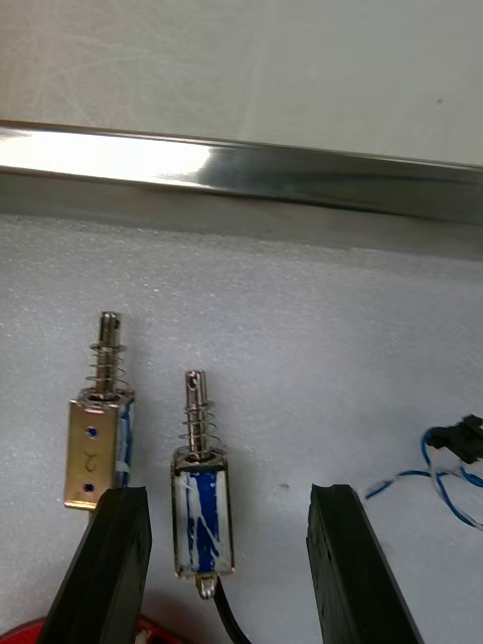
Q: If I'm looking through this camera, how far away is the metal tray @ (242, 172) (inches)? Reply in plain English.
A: The metal tray @ (242, 172) sits 3.3 in from the camera.
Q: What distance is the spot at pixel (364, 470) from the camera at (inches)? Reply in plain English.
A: Measured from the camera, the spot at pixel (364, 470) is 4.6 in away.
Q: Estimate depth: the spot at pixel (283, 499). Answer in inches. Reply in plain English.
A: The camera is separated from the spot at pixel (283, 499) by 4.6 in.
